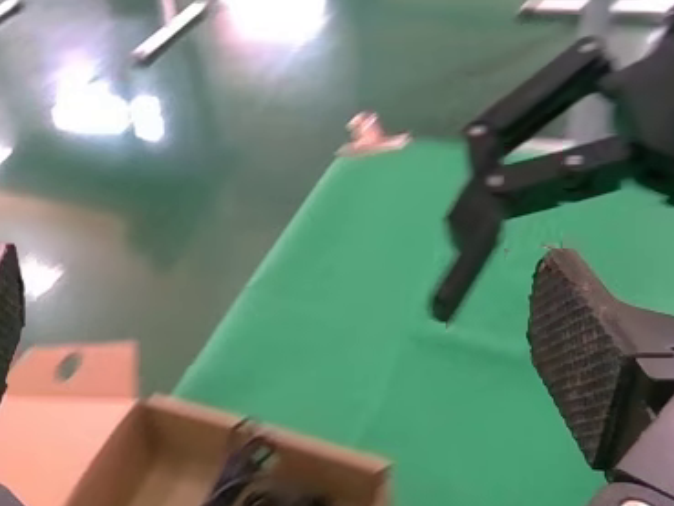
Which has the larger distance to the camera, the spot at pixel (x=106, y=145) or the spot at pixel (x=216, y=229)? -> the spot at pixel (x=106, y=145)
Estimate the distance from the camera to the spot at pixel (x=139, y=130). Round it. Say it as you would aloud. -> two hundred thirty centimetres
Measure the spot at pixel (x=106, y=145) to the spot at pixel (x=79, y=35), straight line. Round it. Say it as you would aloud. -> eighty-five centimetres
What's the length of the vector from the spot at pixel (x=139, y=130) to the spot at pixel (x=77, y=391)? Round it. Say it as you would aloud. -> one hundred eighty-three centimetres
depth from camera for the spot at pixel (x=337, y=267)
Round it. Say it as you would aloud. -> seventy-two centimetres
What's the depth to the spot at pixel (x=307, y=106)? Round it. Say it as you would aloud. -> two hundred thirty-five centimetres
Give the 3D distance separating the spot at pixel (x=216, y=229) and the spot at pixel (x=337, y=267). Round it. Say it as you would aloud. -> one hundred twenty-four centimetres
Depth estimate for the spot at pixel (x=77, y=391), please. Round it. Say it as you would aloud. -> fifty-eight centimetres
